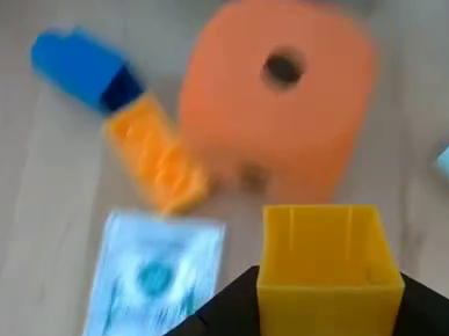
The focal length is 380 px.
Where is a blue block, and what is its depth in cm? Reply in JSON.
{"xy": [81, 70], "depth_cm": 20.9}
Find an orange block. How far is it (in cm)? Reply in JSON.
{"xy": [154, 162], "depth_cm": 21.1}
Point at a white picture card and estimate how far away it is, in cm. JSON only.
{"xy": [158, 284], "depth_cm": 20.0}
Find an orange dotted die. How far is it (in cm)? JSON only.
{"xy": [279, 99], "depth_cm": 15.7}
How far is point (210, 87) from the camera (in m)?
0.159
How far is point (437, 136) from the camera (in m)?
0.239
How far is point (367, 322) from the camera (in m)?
0.086
